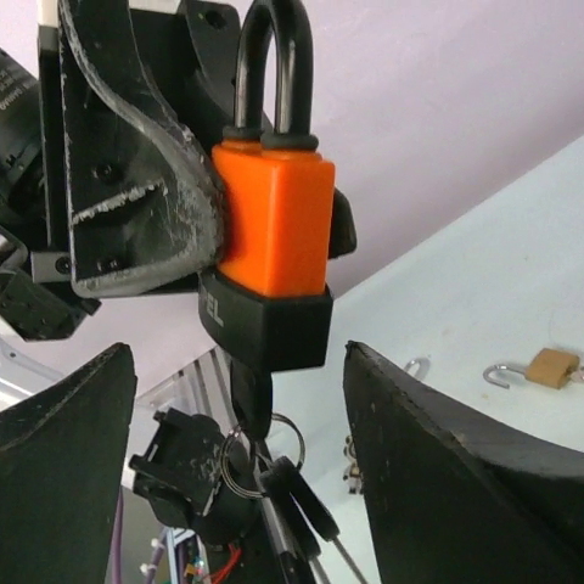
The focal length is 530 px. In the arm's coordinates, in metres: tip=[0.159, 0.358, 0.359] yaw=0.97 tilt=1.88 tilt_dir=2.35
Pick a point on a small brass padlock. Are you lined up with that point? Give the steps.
Small brass padlock: at (552, 370)
Spot straight below the gripper: (238, 354)
Error right in the picture ~ 0.131 m
Error up in the picture ~ 0.242 m (as if seen from straight overhead; perspective puts the point's pixel below the landing spot)
Picture right, in the arm's axes = (cos(yaw), sin(yaw)) = (cos(0.97), sin(0.97)) = (0.565, 0.825)
Picture up, in the arm's axes = (-sin(yaw), cos(yaw)) = (-0.825, 0.565)
Move = error right * picture right + error up * picture up = 0.131 * (0.565, 0.825) + 0.242 * (-0.825, 0.565) = (-0.126, 0.245) m
Target = tip + move = (0.159, 0.358) + (-0.126, 0.245) = (0.033, 0.603) m
Length of the move = sqrt((-0.126)**2 + 0.245**2) = 0.276 m
Lined up (within 0.02 m)? 0.276 >= 0.02, so no
